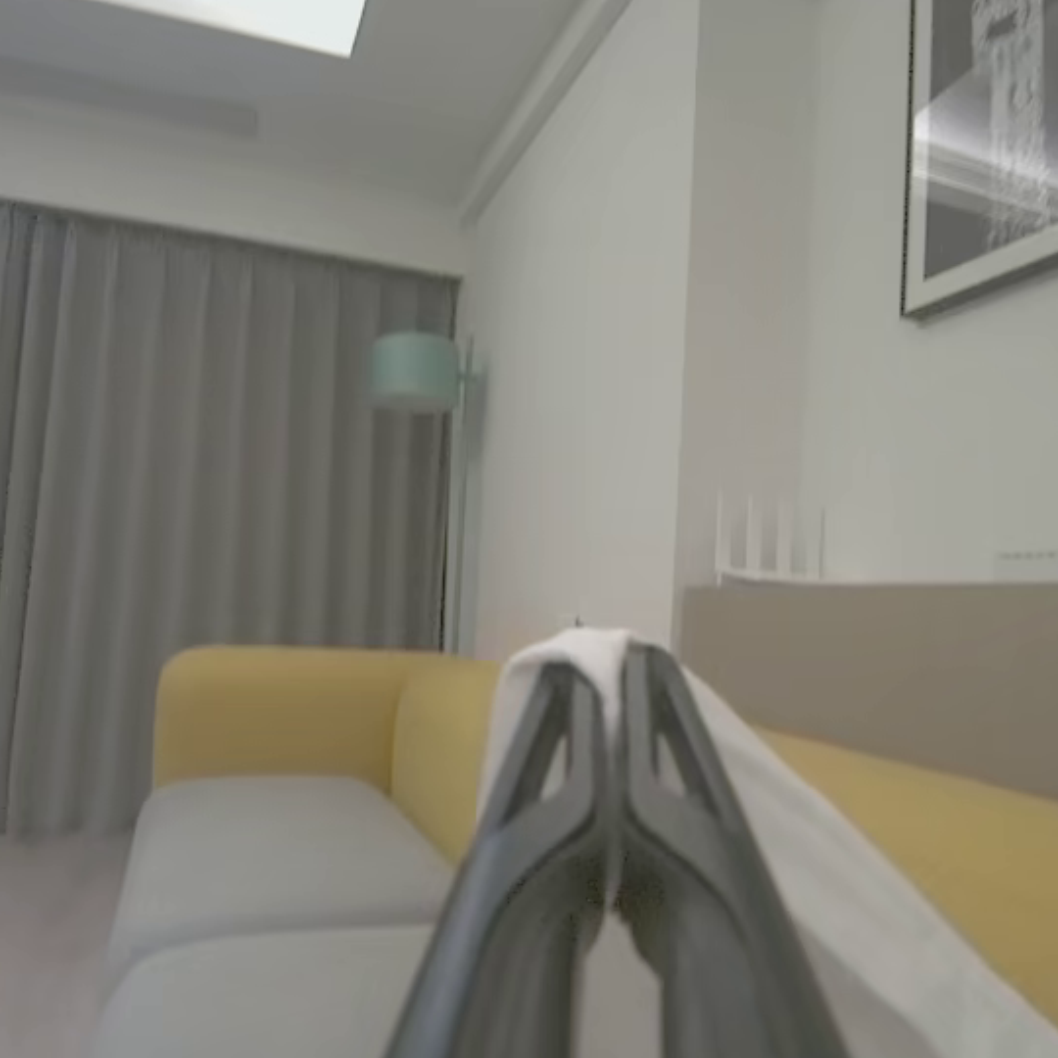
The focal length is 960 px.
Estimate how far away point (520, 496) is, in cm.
276.9
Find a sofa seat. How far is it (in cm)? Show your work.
Position in the image: (265, 851)
Opposite edges: (123, 888), (415, 830)
Span in pixels = √((415 − 123)² + (888 − 830)²) = 298 px
True span ≈ 55.9 cm
Distance = focal length × true span ÷ span in pixels = 960 × 55.9 ÷ 298 = 180.1 cm
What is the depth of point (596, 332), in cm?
227.9
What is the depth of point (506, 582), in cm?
282.4
